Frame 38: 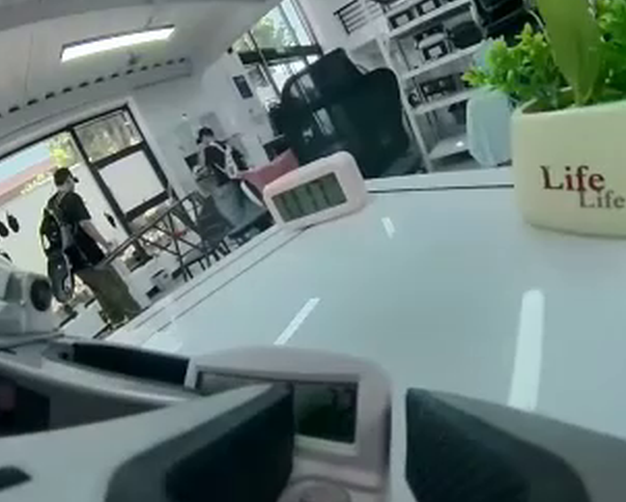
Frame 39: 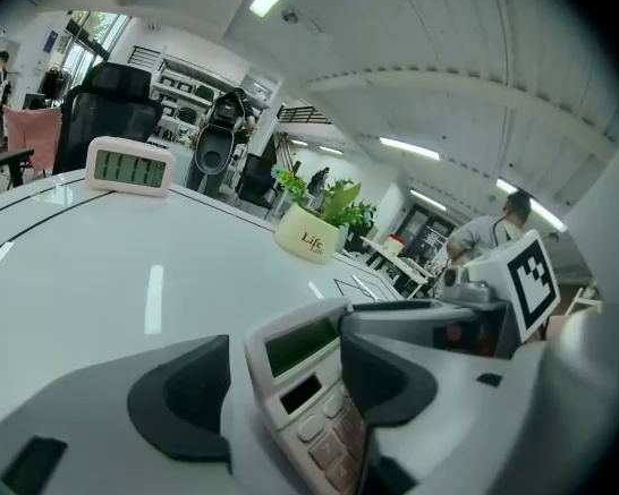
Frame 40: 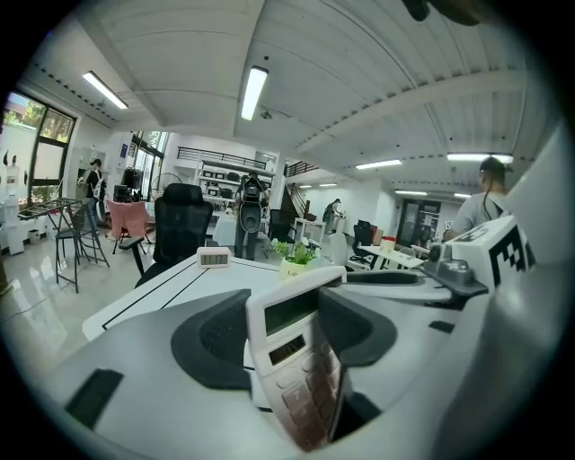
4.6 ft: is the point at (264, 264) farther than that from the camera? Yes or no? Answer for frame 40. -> No.
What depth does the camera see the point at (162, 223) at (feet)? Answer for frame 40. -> 2.9 ft.
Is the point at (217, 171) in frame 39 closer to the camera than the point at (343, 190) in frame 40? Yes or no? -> Yes.
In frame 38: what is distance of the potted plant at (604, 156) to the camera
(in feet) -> 0.4 ft.
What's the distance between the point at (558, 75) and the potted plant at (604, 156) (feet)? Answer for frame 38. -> 0.3 ft.
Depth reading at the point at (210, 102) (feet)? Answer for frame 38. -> 14.3 ft.
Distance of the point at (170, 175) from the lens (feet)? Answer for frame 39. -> 0.7 ft.
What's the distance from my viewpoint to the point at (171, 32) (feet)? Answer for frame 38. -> 8.9 ft.
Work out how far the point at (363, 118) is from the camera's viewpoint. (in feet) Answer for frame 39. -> 10.7 ft.
